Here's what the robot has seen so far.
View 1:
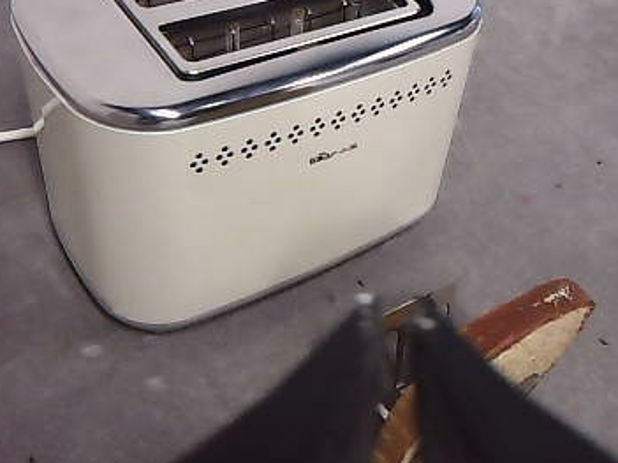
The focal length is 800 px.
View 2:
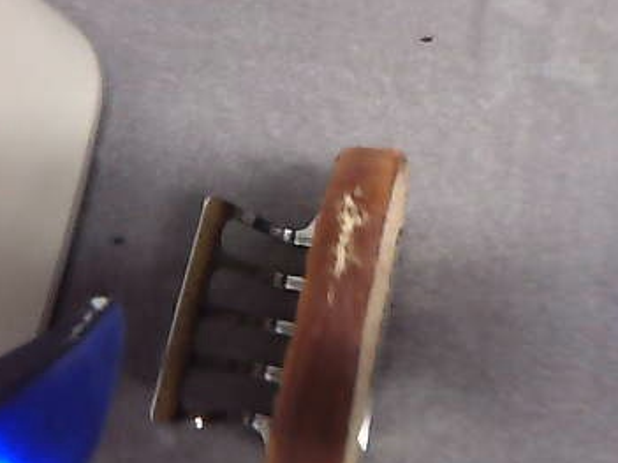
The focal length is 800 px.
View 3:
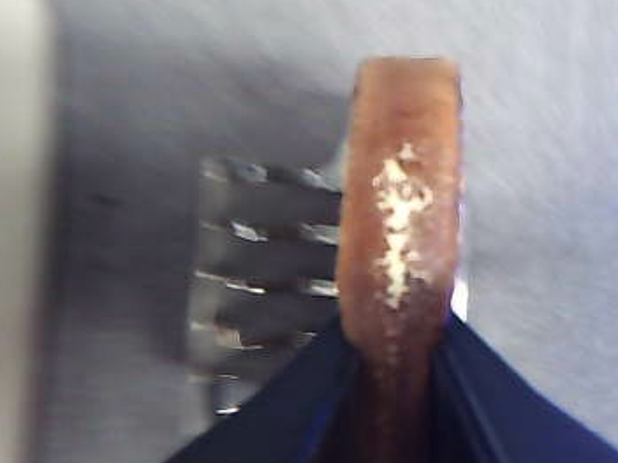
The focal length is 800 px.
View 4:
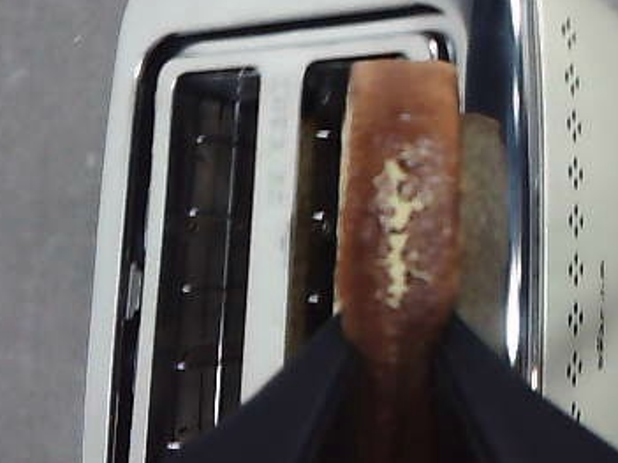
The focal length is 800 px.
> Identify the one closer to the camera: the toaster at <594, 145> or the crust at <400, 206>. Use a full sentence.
For the toaster at <594, 145> versus the crust at <400, 206>, closer to the camera is the crust.
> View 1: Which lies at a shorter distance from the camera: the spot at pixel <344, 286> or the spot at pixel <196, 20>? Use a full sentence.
When the spot at pixel <344, 286> and the spot at pixel <196, 20> are compared by distance to the camera, the closer is the spot at pixel <196, 20>.
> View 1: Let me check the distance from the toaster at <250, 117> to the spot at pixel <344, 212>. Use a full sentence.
As the crow flies, the toaster at <250, 117> to the spot at pixel <344, 212> is 12.1 cm.
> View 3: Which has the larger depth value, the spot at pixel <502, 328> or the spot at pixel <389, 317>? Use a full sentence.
When the spot at pixel <502, 328> and the spot at pixel <389, 317> are compared by camera distance, the farther is the spot at pixel <502, 328>.
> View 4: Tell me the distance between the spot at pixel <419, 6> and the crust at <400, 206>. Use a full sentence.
The Euclidean distance from the spot at pixel <419, 6> to the crust at <400, 206> measures 11.9 cm.
